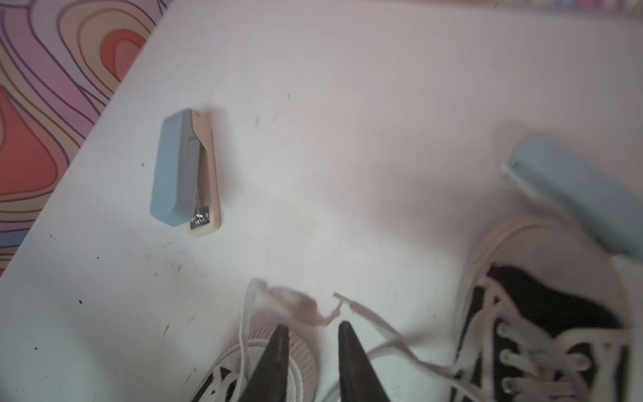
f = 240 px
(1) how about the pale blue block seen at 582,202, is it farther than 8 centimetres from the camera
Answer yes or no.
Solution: yes
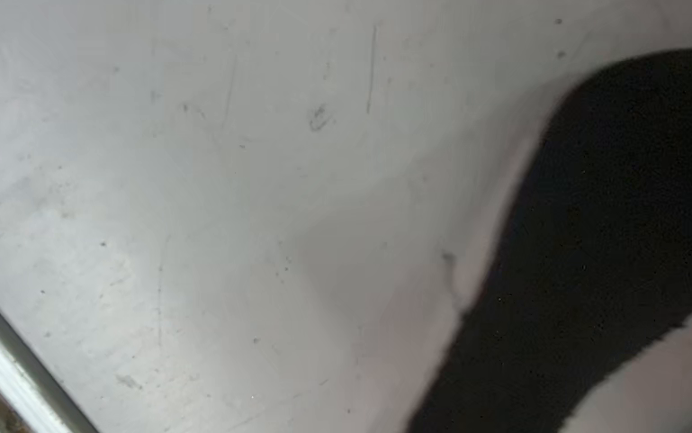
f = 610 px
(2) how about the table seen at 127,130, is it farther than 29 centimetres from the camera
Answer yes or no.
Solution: no
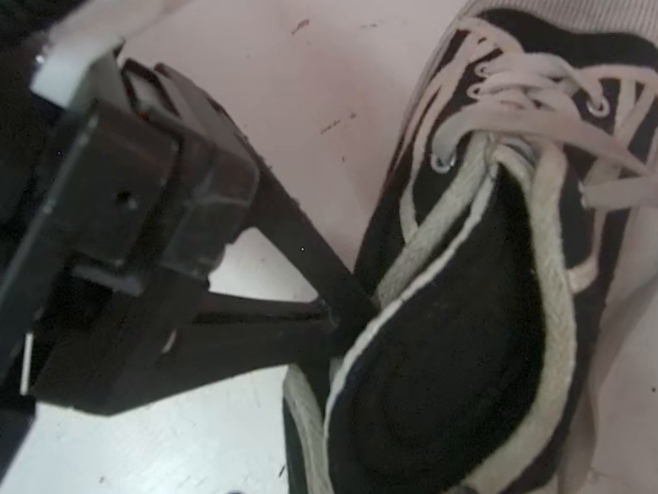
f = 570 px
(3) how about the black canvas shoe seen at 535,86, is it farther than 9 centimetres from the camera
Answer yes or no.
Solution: yes
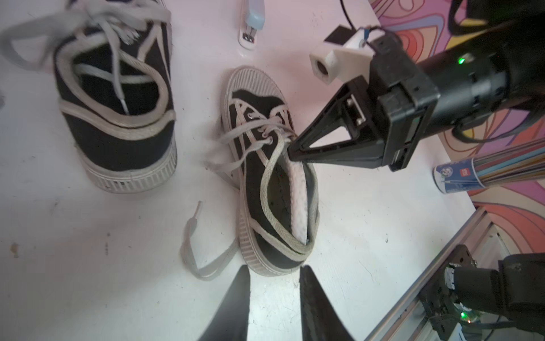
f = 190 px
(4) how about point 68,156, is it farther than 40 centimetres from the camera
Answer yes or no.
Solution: no
